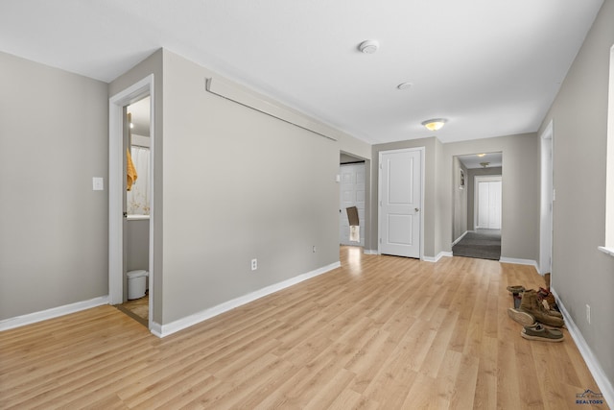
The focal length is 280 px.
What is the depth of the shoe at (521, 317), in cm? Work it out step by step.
Edge pixels: (507, 311), (535, 323)
Actual span across the view ~ 27.5 cm
Span in the image = sqrt((535 - 507)**2 + (323 - 311)**2) = 30 px
Distance = focal length * actual span / span in the image = 280 * 27.5 / 30 = 256.7 cm
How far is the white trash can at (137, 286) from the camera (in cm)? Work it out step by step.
Edge pixels: (137, 269), (137, 299)
Actual span across the view ~ 34.0 cm
Span in the image = 299 - 269 = 30 px
Distance = focal length * actual span / span in the image = 280 * 34.0 / 30 = 317.3 cm
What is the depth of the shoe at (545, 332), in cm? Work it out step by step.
Edge pixels: (521, 331), (564, 335)
Actual span across the view ~ 35.4 cm
Span in the image = sqrt((564 - 521)**2 + (335 - 331)**2) = 43 px
Distance = focal length * actual span / span in the image = 280 * 35.4 / 43 = 230.5 cm
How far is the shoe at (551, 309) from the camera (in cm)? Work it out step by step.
Edge pixels: (542, 300), (562, 319)
Actual span across the view ~ 27.6 cm
Span in the image = sqrt((562 - 542)**2 + (319 - 300)**2) = 28 px
Distance = focal length * actual span / span in the image = 280 * 27.6 / 28 = 276.0 cm
